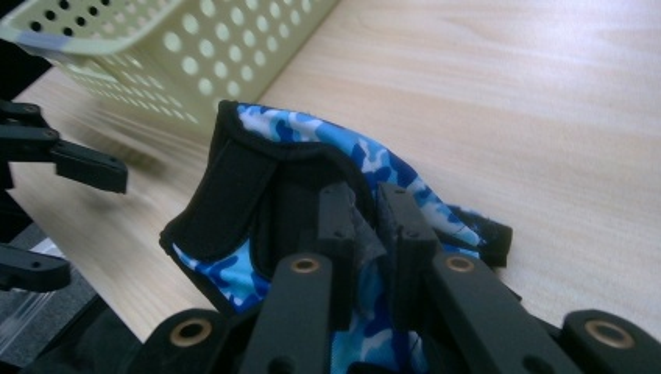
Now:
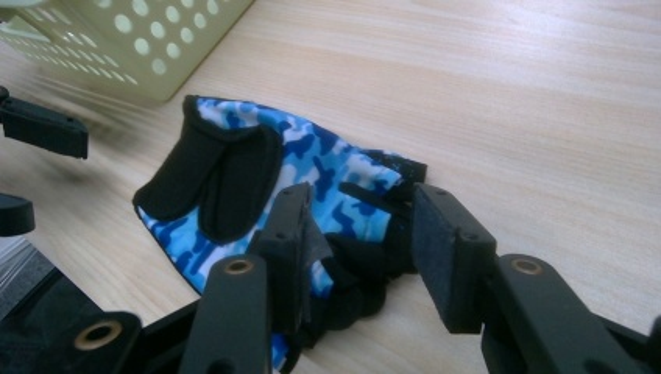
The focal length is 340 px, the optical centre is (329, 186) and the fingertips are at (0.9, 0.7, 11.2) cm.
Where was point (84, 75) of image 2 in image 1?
[143, 110]
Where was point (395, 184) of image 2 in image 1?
[479, 244]
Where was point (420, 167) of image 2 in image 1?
[505, 230]
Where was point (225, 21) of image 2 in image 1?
[283, 56]
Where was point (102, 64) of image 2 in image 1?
[164, 103]
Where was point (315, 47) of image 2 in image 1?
[378, 84]
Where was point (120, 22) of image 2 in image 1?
[188, 64]
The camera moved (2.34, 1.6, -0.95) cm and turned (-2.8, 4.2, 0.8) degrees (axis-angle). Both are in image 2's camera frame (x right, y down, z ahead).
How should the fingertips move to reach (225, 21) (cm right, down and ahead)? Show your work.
Match in image 1: (283, 56)
Lens distortion: small
With the camera's turn undone = (283, 56) rotated by (2.8, -4.2, -0.8) degrees = (254, 36)
Shift in x = 254 - 225 = 29 px
Pixels from centre = 254 - 329 = -75 px
Depth = (focal length × move right - pixels from centre × move ahead) / shift = (340 × 2.34 - (-75) × (-0.95)) / 29 = (795.6 - 71.25) / 29 = 724.35 / 29 = 25.0 cm
Right of the camera ≈ -7.8 cm
Down from the camera ≈ -12.3 cm
Offset = (right, down, depth) - fingertips = (-7.8, -12.3, 25.0) - (0.9, 0.7, 11.2) = (-8.7, -13.0, 13.8) cm
If I closed now, would that point be between the fingertips? no
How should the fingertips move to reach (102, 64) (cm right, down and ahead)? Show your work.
Match in image 1: (164, 103)
Lens distortion: small, but the parallax is too slight for a reliable depth
Estimated depth ≈ 22.0 cm
Right of the camera ≈ -14.9 cm
Down from the camera ≈ -8.0 cm
Offset = (right, down, depth) - fingertips = (-14.9, -8.0, 22.0) - (0.9, 0.7, 11.2) = (-15.8, -8.7, 10.8) cm
If I closed now, would that point be between the fingertips? no
